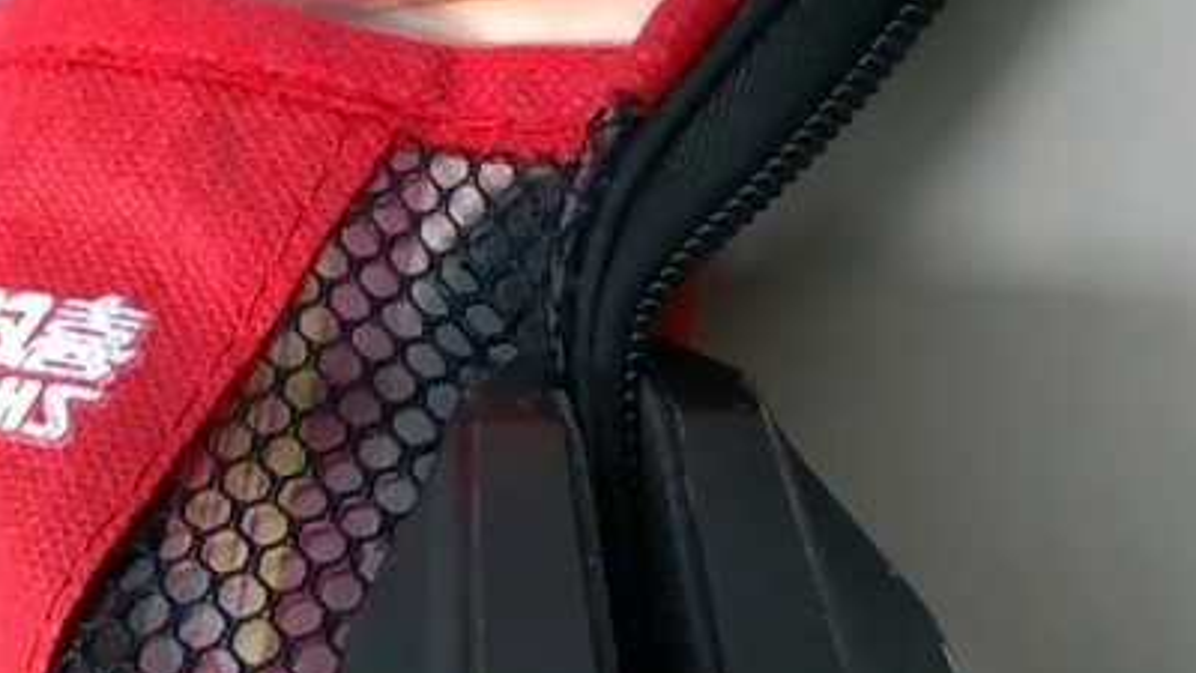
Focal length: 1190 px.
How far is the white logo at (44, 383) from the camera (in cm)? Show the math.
True span ≈ 1.4 cm
Edge pixels: (40, 441), (50, 298)
Apparent span = √((50 − 40)² + (441 − 298)²) = 143 px
Depth = focal length × true span ÷ apparent span = 1190 × 1.4 ÷ 143 = 11.7 cm
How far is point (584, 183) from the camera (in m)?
0.09
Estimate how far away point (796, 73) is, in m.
0.08
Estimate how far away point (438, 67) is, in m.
0.11
